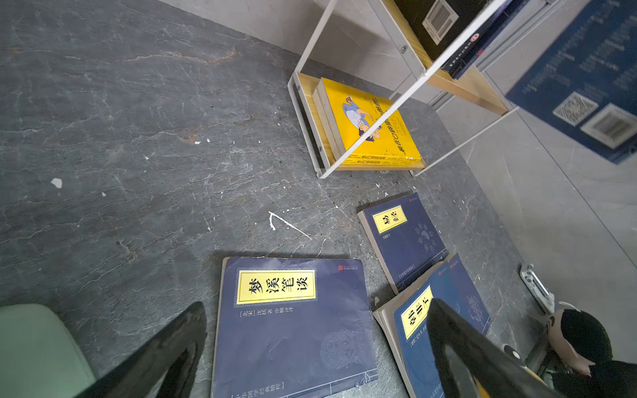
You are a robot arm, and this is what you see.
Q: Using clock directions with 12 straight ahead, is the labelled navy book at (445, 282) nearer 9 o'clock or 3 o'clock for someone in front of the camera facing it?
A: 9 o'clock.
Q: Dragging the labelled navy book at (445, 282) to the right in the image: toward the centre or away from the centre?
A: Away from the centre.
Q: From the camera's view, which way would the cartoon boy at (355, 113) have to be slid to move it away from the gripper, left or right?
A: Right.
